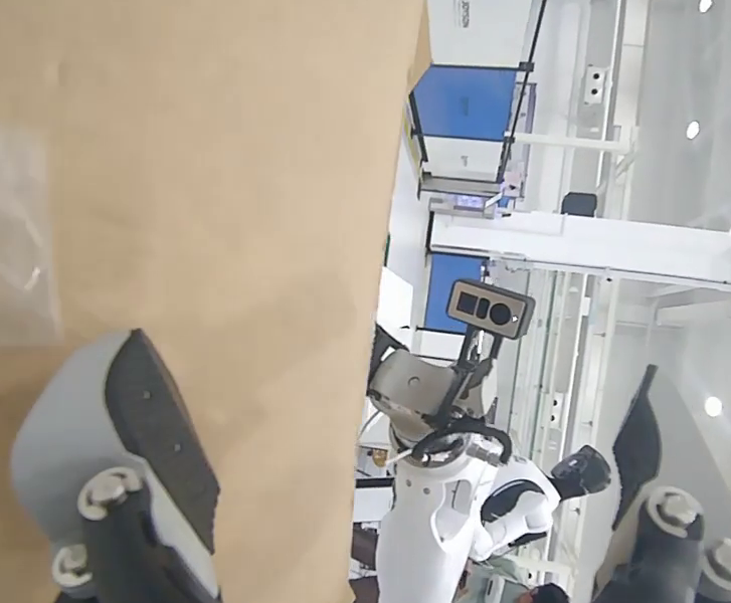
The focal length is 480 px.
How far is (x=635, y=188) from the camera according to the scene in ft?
17.637

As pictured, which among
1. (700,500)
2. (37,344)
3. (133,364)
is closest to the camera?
(700,500)

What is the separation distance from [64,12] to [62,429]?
10.8cm

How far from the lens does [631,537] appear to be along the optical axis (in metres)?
0.073

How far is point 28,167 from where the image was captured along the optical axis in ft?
0.404

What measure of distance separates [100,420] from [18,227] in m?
0.064

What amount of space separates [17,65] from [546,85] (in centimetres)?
648.8

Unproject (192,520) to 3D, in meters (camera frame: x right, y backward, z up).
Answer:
(-0.033, -0.088, -0.041)

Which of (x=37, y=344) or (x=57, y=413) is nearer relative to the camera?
(x=57, y=413)

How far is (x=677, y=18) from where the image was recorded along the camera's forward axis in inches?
205.76

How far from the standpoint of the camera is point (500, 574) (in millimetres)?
2115

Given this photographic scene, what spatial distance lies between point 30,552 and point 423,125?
16.772 ft

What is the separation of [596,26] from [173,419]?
6786 mm

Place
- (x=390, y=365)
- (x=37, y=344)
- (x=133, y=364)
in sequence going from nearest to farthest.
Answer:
(x=133, y=364) → (x=37, y=344) → (x=390, y=365)

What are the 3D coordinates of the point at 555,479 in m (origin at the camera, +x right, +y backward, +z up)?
(0.799, -1.917, -0.750)

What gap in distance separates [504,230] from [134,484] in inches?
245.50

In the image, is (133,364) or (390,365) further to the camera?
(390,365)

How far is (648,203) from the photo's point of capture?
5.324 m

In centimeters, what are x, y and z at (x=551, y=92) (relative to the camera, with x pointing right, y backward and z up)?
(218.4, -569.5, 246.1)

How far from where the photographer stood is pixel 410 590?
0.446 metres

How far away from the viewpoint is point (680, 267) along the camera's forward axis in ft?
15.696

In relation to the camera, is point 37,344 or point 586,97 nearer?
point 37,344

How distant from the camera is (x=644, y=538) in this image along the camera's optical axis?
0.071 meters
